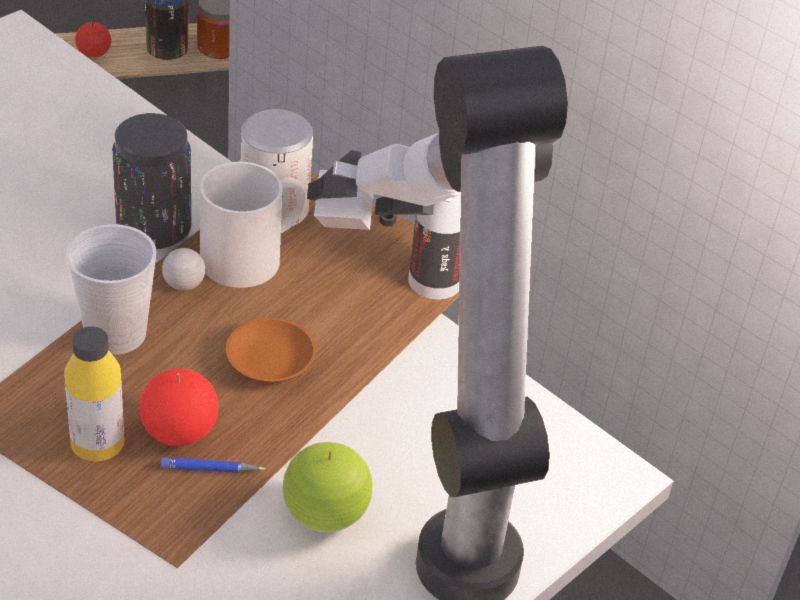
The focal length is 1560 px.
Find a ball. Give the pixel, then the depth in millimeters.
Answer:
(183, 269), 1547 millimeters

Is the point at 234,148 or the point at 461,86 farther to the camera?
the point at 234,148

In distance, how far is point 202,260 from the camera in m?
1.565

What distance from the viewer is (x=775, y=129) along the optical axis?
1626mm

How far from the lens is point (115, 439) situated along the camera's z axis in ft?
4.579

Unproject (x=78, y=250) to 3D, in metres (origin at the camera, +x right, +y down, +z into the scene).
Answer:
(-0.304, -0.047, 1.471)

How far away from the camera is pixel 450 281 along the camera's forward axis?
158.6cm

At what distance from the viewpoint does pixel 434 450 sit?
4.130ft

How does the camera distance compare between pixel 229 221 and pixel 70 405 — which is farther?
pixel 229 221

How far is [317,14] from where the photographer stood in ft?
6.851

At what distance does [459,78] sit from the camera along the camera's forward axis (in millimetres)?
1067

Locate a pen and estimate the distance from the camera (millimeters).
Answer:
(207,465), 1398 millimeters

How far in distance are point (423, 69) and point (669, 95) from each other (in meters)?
0.389

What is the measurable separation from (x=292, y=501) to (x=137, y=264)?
310mm

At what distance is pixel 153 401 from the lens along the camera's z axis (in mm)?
1386

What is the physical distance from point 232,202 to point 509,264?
0.540m

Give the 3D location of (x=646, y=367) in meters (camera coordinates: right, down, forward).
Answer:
(0.306, 0.084, 1.936)

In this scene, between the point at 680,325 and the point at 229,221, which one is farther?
the point at 680,325

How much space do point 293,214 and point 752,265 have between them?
0.518 meters
